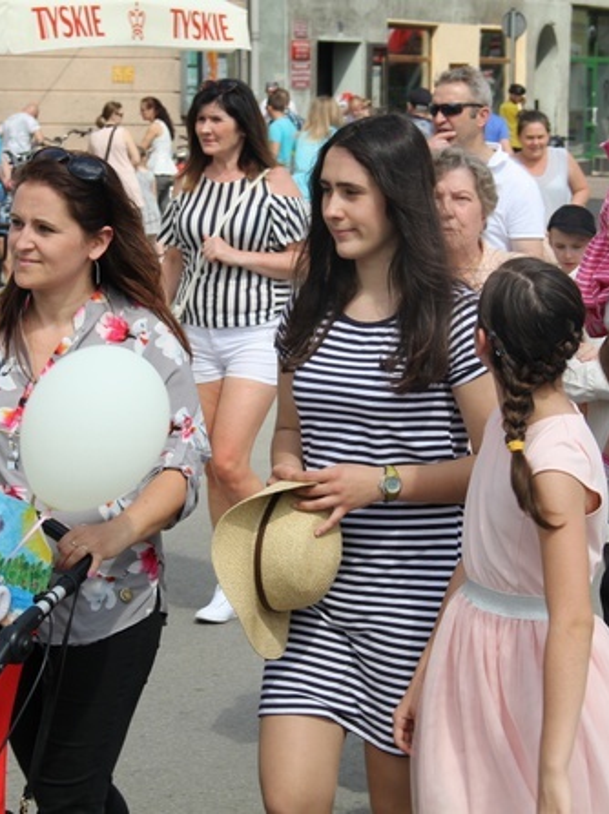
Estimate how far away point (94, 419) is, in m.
3.418
